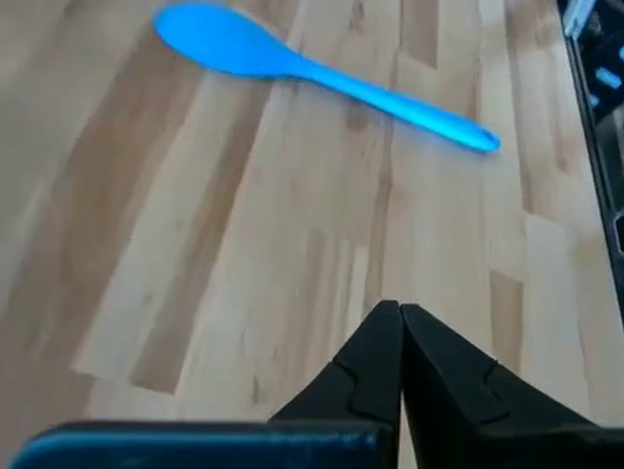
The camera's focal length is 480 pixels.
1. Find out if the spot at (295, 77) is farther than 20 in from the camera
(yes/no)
no
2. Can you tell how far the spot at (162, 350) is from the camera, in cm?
22.9 cm
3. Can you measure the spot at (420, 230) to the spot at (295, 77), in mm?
143 mm
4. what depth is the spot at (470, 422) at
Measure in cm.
5.7 cm
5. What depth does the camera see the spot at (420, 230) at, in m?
0.325 m
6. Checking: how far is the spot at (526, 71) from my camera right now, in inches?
19.3 in
